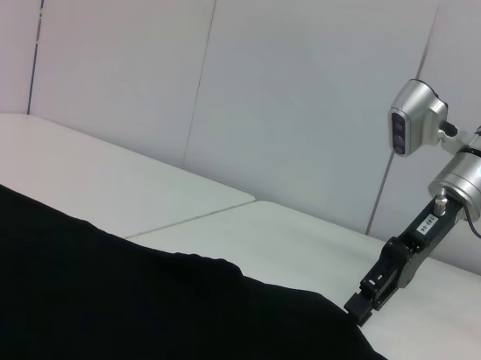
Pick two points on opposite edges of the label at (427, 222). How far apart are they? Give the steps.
True span ≈ 2.2 cm
Endpoints: (419, 232), (434, 216)
Apparent span = sqrt((434 - 419)^2 + (232 - 216)^2) = 22 px
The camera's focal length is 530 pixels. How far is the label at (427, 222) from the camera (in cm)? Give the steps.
Depth = focal length * true span / apparent span = 530 * 2.2 / 22 = 53.0 cm
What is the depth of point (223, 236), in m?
0.71
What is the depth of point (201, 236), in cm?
68.8
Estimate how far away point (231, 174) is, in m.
0.97
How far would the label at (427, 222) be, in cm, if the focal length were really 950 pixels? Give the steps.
Depth = focal length * true span / apparent span = 950 * 2.2 / 22 = 95.0 cm
